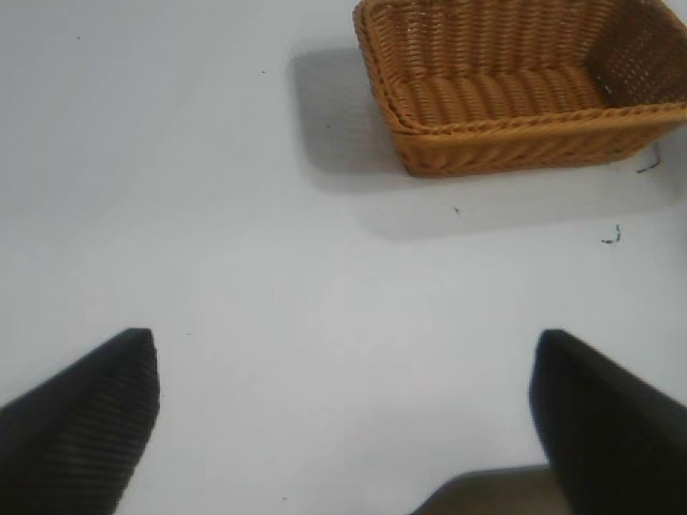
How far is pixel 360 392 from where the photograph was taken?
0.339m

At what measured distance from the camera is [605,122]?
37.9 centimetres

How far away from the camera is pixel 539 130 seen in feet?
1.214

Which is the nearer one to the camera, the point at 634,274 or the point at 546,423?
the point at 546,423

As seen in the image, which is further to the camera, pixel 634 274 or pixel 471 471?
pixel 634 274

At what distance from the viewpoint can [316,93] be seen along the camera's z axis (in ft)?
1.645

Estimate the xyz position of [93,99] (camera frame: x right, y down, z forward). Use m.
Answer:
(-0.222, -0.125, 0.485)

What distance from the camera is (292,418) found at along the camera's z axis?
1.083ft

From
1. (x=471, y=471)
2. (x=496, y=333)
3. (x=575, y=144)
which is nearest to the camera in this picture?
(x=471, y=471)

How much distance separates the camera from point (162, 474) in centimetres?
31.1

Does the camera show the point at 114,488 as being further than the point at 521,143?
No

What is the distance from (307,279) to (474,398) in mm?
135

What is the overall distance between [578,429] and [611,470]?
0.45 inches

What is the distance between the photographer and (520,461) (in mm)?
317

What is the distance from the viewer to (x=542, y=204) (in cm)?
43.0

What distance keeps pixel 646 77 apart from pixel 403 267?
0.265m

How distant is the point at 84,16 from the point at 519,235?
1.522 feet

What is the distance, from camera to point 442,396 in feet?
1.110

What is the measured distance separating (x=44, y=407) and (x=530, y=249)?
1.200 ft

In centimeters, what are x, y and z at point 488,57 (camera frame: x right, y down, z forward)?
(12.6, -16.9, 50.5)

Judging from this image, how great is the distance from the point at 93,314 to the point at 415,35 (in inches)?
13.41

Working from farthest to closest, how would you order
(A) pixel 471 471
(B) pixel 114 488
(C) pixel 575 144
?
(C) pixel 575 144, (A) pixel 471 471, (B) pixel 114 488

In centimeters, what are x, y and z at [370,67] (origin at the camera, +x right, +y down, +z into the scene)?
(1.5, -13.0, 40.9)
